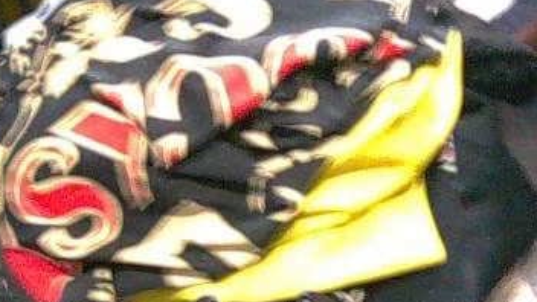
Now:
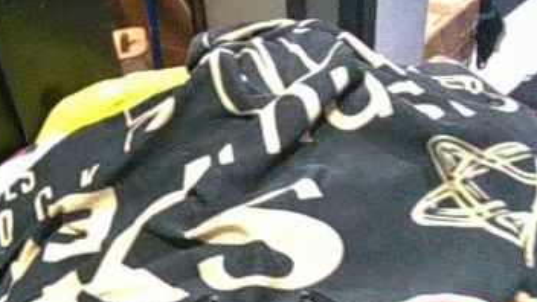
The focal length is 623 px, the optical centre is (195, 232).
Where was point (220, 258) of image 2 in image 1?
[185, 21]
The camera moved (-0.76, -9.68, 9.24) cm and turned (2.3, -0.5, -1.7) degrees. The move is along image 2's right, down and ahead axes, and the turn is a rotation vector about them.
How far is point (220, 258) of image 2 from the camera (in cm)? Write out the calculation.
In image 1: (185, 21)
Lens distortion: small
Without the rotation = (185, 21) rotated by (-2.3, 0.5, 1.7) degrees = (196, 48)
Disparity in y = 48 - 258 = -210 px
Pixels from centre = 48 - 232 = -184 px
Depth = (focal length * move down - pixels from centre * move ahead) / disparity = (623 * (-9.68) - (-184) * 9.24) / (-210) = (-6030.64 - (-1700.16)) / (-210) = -4330.48 / (-210) = 20.6 cm
